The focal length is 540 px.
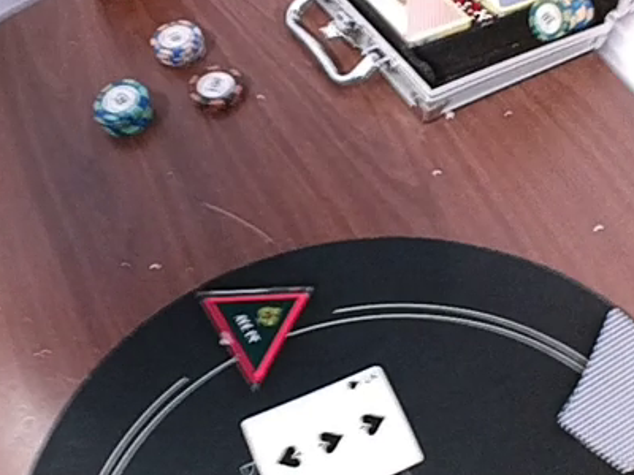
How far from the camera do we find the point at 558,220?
34.8cm

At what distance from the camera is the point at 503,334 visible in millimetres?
312

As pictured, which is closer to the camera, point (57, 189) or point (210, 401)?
point (210, 401)

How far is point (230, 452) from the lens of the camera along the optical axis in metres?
0.29

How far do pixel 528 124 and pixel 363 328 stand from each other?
8.13 inches

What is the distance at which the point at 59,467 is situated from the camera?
281 millimetres

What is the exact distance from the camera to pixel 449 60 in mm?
392

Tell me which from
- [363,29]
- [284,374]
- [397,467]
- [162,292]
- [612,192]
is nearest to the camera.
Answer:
[397,467]

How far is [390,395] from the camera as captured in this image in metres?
0.30

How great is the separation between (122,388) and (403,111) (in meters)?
0.27

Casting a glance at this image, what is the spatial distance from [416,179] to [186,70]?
206 mm

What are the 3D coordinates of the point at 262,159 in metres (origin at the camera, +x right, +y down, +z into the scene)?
(-0.038, -0.055, 0.375)

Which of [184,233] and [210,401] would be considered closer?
[210,401]

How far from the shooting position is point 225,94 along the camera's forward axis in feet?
1.28

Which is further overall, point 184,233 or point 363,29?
point 363,29

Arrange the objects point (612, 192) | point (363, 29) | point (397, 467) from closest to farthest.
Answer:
point (397, 467)
point (612, 192)
point (363, 29)

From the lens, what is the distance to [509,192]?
0.36 meters

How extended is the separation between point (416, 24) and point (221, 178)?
0.19 m

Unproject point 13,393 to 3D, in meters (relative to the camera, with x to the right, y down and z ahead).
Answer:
(-0.200, 0.100, 0.304)

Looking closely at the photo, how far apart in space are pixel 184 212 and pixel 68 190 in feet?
0.32

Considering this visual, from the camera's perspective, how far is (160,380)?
1.002 ft

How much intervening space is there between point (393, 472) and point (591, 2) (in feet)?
1.33

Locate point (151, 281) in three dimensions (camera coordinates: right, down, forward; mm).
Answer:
(-107, 28, 337)
